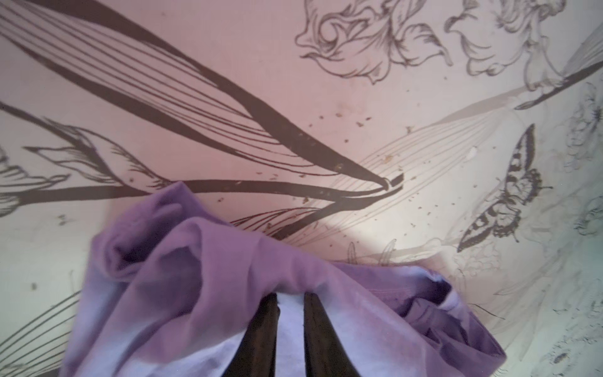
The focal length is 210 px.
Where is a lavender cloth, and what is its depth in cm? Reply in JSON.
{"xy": [153, 339], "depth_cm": 8.6}
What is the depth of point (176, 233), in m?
0.083
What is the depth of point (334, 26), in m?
0.087
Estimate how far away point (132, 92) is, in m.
0.076
